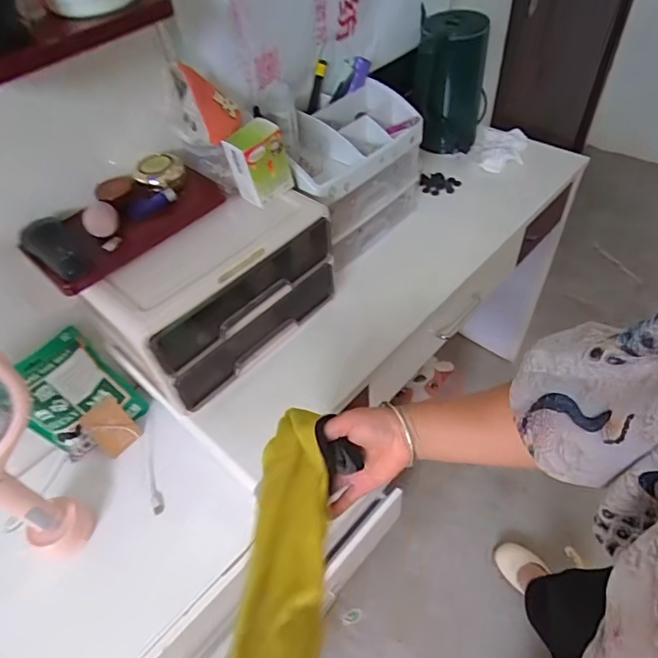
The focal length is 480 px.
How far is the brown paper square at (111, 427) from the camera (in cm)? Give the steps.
Endpoints: (93, 406), (129, 446)
Real size ~ 9.5 cm
Size in pixels = sqrt((129 - 93)**2 + (446 - 406)**2) = 54 px
Distance = focal length * real size / size in pixels = 480 * 9.5 / 54 = 84.4 cm
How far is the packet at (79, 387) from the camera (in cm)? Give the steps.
Endpoints: (55, 336), (137, 420)
Real size ~ 19.8 cm
Size in pixels = sqrt((137 - 55)**2 + (420 - 336)**2) = 117 px
Distance = focal length * real size / size in pixels = 480 * 19.8 / 117 = 81.2 cm
